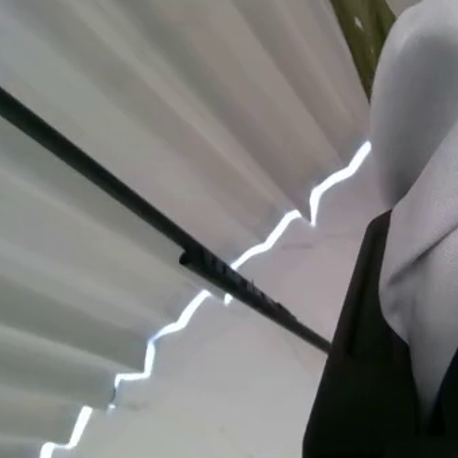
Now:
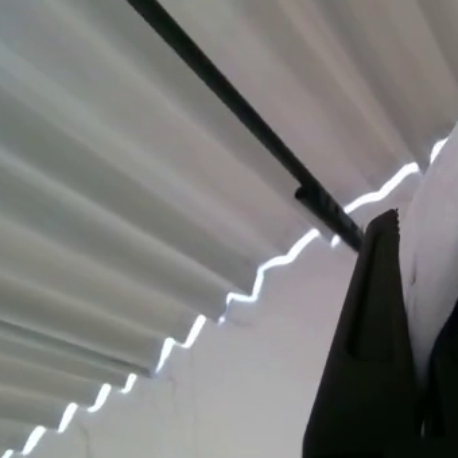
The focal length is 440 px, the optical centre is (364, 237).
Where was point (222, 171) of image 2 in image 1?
[93, 245]
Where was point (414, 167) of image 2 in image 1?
[296, 214]
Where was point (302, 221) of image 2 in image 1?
[190, 285]
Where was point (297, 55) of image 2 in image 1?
[161, 120]
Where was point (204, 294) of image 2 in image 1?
[90, 382]
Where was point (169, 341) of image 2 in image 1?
[48, 446]
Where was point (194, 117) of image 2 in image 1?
[53, 193]
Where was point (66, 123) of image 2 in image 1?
out of view
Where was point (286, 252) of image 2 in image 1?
[176, 319]
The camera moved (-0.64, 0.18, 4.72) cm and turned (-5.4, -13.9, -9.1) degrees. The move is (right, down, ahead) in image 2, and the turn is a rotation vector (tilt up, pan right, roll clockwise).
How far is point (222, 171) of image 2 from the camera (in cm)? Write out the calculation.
Match in image 1: (93, 245)
Lens distortion: small
With the camera's turn undone = (93, 245) rotated by (5.4, 13.9, 9.1) degrees = (227, 174)
Disparity in x = 227 - 222 = 5 px, too small to triangulate
Depth by eye: about 133.7 cm
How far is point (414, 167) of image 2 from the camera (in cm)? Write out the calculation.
Match in image 1: (296, 214)
Lens distortion: small
With the camera's turn undone = (296, 214) rotated by (5.4, 13.9, 9.1) degrees = (411, 170)
Disparity in x = 411 - 414 = -3 px, too small to triangulate
Depth by eye: about 156.2 cm
